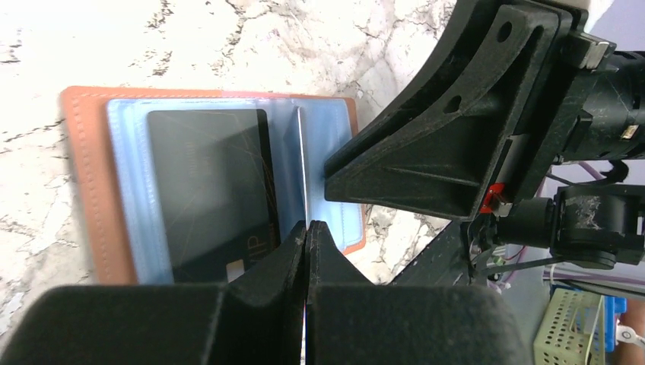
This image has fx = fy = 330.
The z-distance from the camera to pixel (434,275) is 33 centimeters.
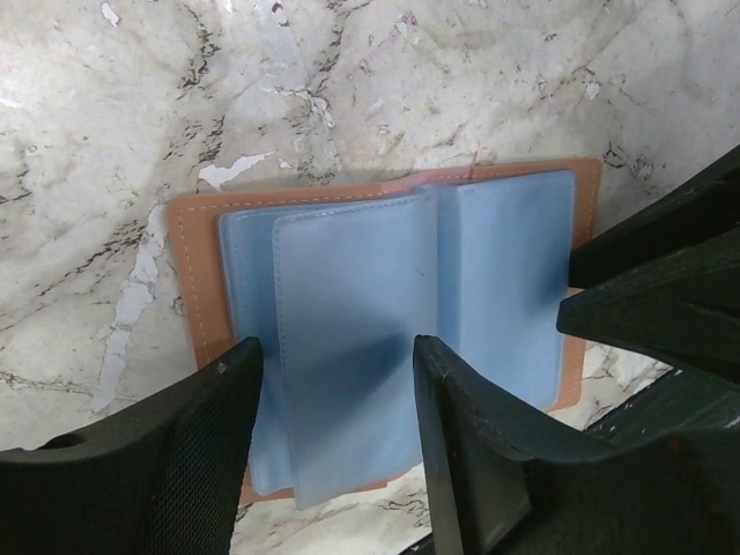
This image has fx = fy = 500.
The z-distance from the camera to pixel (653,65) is 19 centimeters.
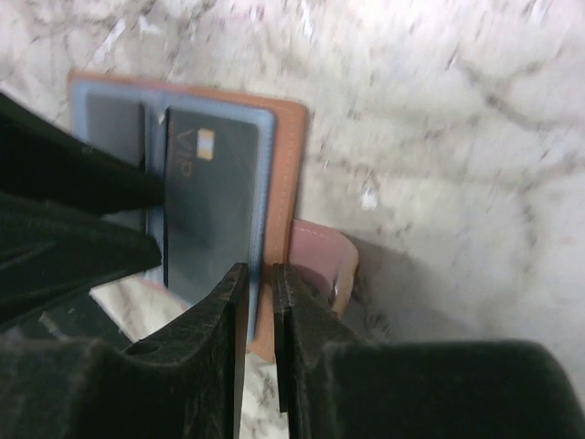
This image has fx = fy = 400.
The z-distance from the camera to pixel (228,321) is 9 centimeters.
